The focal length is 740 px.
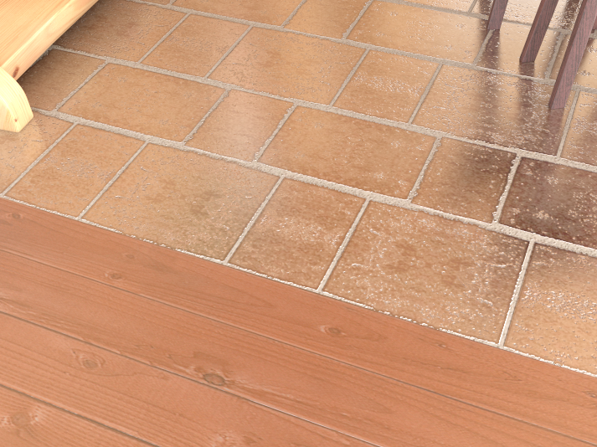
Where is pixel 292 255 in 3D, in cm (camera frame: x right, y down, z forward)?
(-2, 10, 220)

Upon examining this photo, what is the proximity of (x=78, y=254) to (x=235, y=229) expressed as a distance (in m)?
0.47

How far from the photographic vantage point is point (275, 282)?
2127 millimetres

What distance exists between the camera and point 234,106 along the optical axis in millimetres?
2736

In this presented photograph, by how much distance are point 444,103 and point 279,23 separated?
2.82ft

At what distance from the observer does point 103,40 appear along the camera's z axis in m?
3.10

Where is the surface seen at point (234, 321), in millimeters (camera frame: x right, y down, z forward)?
(-176, 270, 2036)

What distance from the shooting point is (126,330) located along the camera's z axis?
2.03 m

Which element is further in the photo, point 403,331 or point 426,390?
point 403,331

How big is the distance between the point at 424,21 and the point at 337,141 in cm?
87

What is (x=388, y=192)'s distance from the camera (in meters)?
2.37

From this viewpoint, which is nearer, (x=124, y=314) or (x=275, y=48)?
(x=124, y=314)

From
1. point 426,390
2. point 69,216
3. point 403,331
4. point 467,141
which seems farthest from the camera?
point 467,141

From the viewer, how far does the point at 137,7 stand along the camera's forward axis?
10.8ft

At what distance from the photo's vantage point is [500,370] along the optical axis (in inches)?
73.8

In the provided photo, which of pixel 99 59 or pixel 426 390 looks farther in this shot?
pixel 99 59

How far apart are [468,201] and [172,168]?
0.98 m

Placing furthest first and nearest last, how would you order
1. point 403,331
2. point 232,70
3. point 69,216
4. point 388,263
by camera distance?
point 232,70
point 69,216
point 388,263
point 403,331

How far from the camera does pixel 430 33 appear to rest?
3.02 m

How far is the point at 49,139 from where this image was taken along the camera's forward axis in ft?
8.71

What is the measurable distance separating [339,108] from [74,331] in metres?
1.23

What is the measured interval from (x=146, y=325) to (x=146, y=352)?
0.09 meters

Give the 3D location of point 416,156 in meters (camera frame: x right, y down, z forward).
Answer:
(0.40, -0.23, 2.49)
